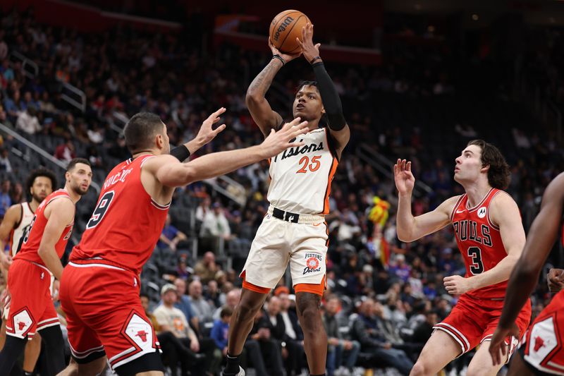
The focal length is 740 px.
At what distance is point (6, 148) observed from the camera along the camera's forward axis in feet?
49.0

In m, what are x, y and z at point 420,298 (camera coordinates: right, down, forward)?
(2.96, 2.35, 15.77)

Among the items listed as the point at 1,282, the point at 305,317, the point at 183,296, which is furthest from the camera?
the point at 183,296

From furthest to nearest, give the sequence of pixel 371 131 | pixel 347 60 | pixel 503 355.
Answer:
1. pixel 347 60
2. pixel 371 131
3. pixel 503 355

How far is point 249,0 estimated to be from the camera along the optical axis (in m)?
28.6

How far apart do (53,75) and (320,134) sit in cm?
1414

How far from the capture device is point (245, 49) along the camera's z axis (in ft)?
89.3

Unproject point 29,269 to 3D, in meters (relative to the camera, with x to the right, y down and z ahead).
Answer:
(-2.41, 0.78, 7.05)

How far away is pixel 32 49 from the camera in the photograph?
19.4 metres

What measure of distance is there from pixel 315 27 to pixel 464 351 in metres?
25.8

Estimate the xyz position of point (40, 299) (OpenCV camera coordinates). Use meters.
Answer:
(-2.32, 1.07, 7.09)

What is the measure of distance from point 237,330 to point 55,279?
2801mm

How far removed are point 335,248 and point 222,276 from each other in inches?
183

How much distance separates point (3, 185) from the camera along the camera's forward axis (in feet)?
43.0

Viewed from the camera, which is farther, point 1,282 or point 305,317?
point 1,282

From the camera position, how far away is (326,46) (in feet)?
97.8

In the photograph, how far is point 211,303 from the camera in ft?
42.9

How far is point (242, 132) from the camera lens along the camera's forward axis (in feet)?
72.0

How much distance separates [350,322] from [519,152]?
48.1 ft

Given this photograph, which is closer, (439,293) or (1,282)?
(1,282)

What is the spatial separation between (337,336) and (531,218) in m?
9.75

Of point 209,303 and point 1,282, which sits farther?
point 209,303

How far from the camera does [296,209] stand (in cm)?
628
